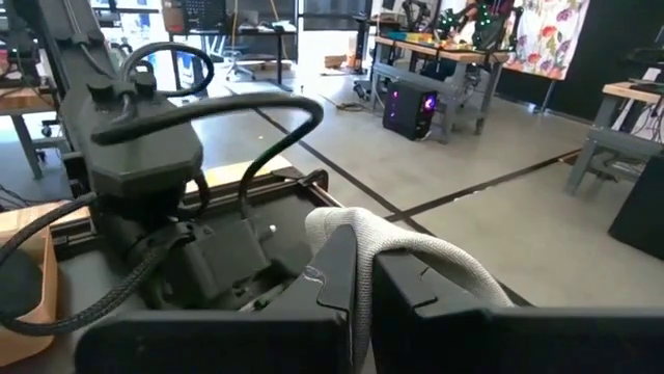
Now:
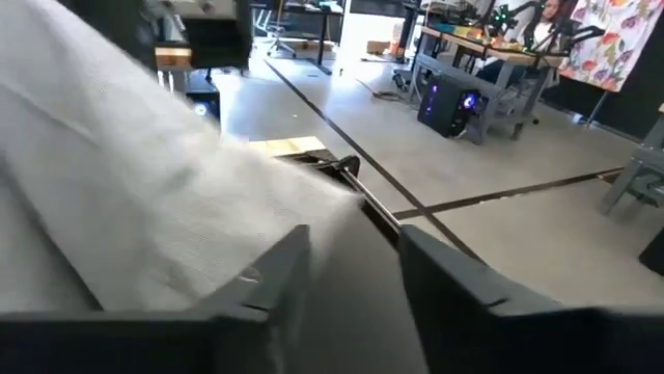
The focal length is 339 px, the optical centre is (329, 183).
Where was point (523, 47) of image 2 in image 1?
[472, 46]
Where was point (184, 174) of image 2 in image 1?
moved
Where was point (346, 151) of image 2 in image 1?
[314, 165]
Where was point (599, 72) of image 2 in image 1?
[544, 63]
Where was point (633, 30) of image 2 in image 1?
[567, 22]
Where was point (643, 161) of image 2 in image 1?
[597, 140]
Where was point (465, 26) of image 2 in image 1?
[415, 32]
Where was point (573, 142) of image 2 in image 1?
[531, 131]
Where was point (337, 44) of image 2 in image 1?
[295, 62]
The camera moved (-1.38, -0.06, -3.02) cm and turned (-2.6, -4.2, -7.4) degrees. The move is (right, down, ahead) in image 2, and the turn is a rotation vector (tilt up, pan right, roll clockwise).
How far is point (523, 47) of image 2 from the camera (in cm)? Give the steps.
Match in image 1: (472, 46)
Lens distortion: small
Corrected for the turn = (472, 46) rotated by (2.6, 4.2, 7.4) degrees = (524, 45)
Shift in y = 45 - 47 = -2 px, too small to triangulate
Estimated depth ≈ 311.7 cm
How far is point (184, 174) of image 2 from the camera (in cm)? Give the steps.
Match in image 1: it moved, so can't triangulate
Estimated depth ≈ 14.6 cm
